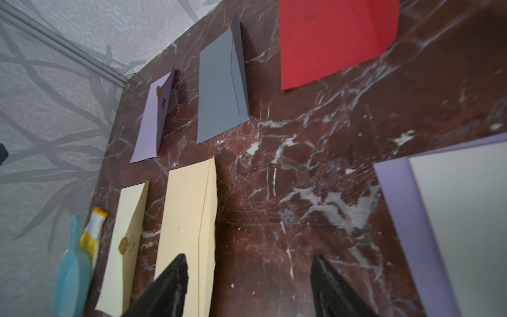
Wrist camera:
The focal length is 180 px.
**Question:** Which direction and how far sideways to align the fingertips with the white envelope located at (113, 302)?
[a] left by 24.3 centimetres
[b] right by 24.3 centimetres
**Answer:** [a] left by 24.3 centimetres

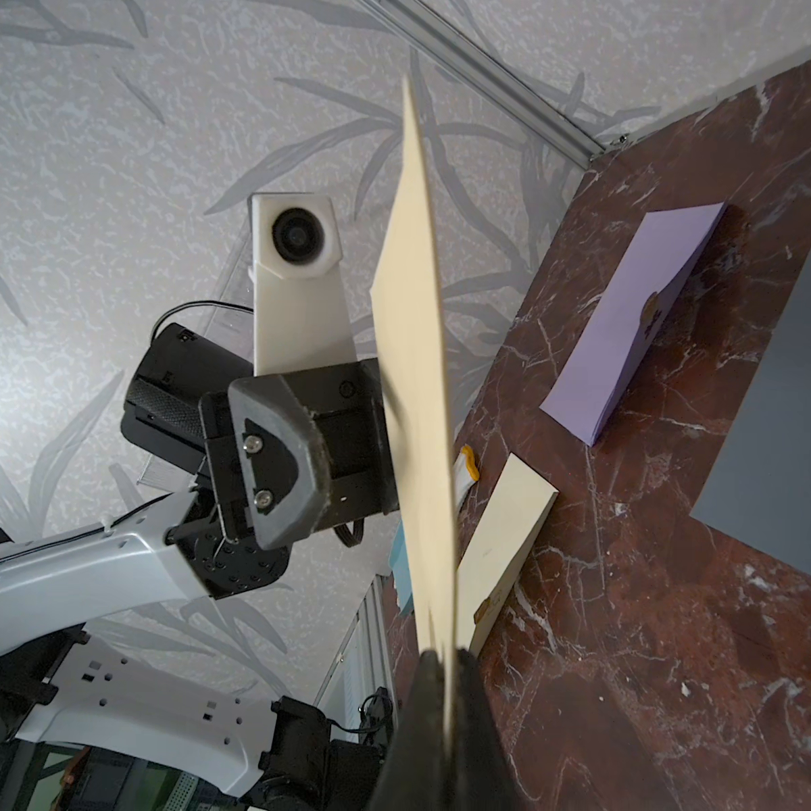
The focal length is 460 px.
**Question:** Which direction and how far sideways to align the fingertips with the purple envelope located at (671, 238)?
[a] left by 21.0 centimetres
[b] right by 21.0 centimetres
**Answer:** [b] right by 21.0 centimetres

